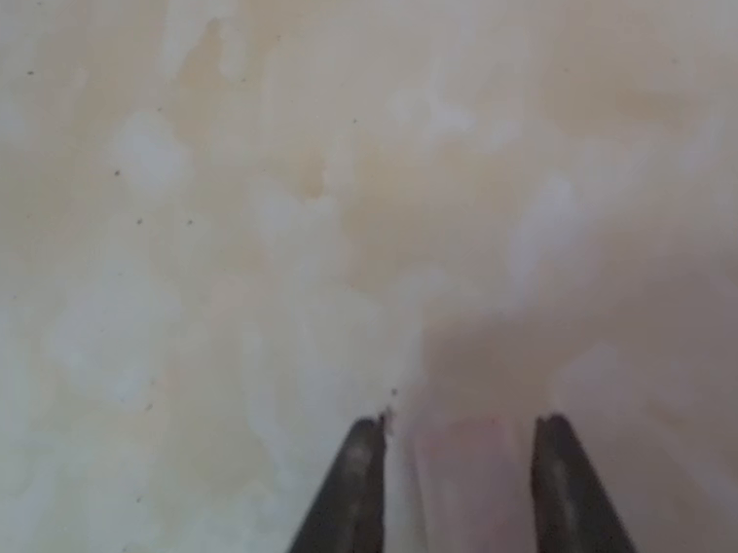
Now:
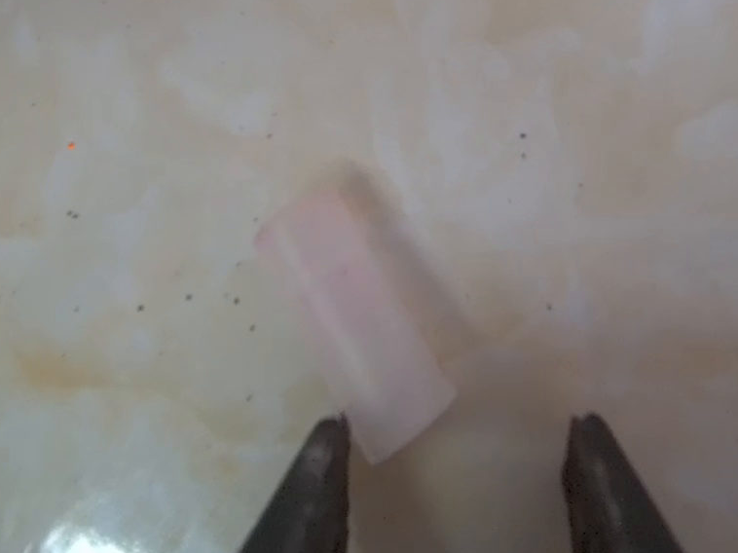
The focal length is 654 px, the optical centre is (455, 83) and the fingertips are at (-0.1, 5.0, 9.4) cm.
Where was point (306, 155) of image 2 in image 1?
[183, 426]
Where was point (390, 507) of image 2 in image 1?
out of view
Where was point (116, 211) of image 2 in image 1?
[10, 497]
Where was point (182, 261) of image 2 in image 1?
[72, 548]
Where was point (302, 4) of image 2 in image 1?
[174, 260]
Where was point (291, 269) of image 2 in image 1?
out of view
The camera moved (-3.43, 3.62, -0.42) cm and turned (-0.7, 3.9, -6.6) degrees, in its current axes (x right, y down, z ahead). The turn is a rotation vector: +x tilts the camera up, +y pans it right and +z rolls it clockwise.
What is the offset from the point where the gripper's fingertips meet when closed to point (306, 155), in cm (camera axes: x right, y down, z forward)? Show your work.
In image 1: (183, 426)
Lens distortion: small
Without the rotation = (183, 426) rotated by (0.7, -3.9, 6.6) degrees = (92, 390)
Shift in y = 390 - 155 = 235 px
Pixels from centre = 390 - 83 = 307 px
Depth = (focal length × move down - pixels from centre × move ahead) / shift = (654 × 3.62 - 307 × (-0.42)) / 235 = (2367.48 - (-128.94)) / 235 = 2496.42 / 235 = 10.6 cm
Right of the camera = (x - centre x) × depth / focal length = (306 - 455) × 10.6 / 654 = -2.4 cm
Down from the camera = (y - centre y) × depth / focal length = (155 - 83) × 10.6 / 654 = 1.2 cm
Offset = (right, down, depth) - fingertips = (-2.4, 1.2, 10.6) - (-0.1, 5.0, 9.4) = (-2.3, -3.8, 1.2) cm
Would the fingertips close on that exact spot? no
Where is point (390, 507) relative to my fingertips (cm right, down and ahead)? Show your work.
In image 1: out of view, so can't triangulate
Estimated depth ≈ 9.9 cm
Right of the camera ≈ -1.0 cm
Down from the camera ≈ 6.0 cm
Offset = (right, down, depth) - fingertips = (-1.0, 6.0, 9.9) - (-0.1, 5.0, 9.4) = (-0.9, 1.0, 0.5) cm
Would the fingertips close on that exact spot? maybe
